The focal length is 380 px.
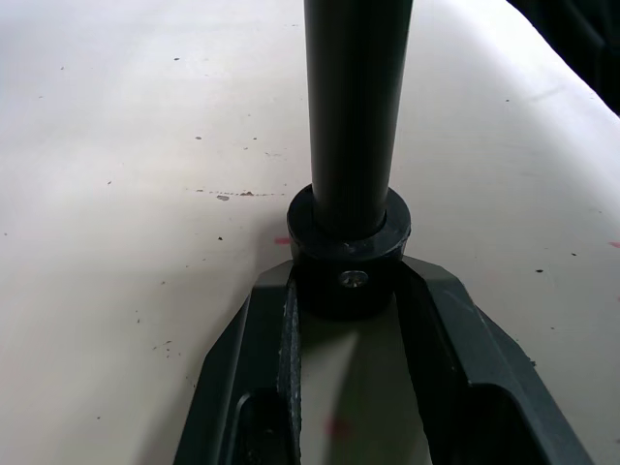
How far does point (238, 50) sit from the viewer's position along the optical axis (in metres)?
0.220

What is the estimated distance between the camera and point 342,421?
0.083m

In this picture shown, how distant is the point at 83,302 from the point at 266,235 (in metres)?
0.054

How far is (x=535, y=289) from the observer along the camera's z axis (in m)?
0.105

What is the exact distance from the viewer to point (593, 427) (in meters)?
0.080

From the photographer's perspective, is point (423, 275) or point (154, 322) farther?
point (154, 322)

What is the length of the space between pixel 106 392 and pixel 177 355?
1.7 centimetres

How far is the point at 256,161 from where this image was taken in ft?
0.478

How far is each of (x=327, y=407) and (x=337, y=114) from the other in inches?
2.48

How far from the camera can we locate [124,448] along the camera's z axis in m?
0.079

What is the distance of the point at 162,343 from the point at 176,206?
1.97 inches

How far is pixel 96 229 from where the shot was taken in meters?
0.123

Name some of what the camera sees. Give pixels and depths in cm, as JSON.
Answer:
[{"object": "bared black rod", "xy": [355, 98], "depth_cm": 6.1}]

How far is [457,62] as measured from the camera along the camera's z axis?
0.679 ft

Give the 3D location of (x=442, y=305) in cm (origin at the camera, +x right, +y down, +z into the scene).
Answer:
(2.4, 1.4, 6.9)

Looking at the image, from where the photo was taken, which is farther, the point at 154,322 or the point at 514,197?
the point at 514,197

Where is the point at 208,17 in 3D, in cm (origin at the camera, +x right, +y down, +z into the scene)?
(-6.9, -14.4, 25.6)

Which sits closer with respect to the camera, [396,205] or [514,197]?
[396,205]
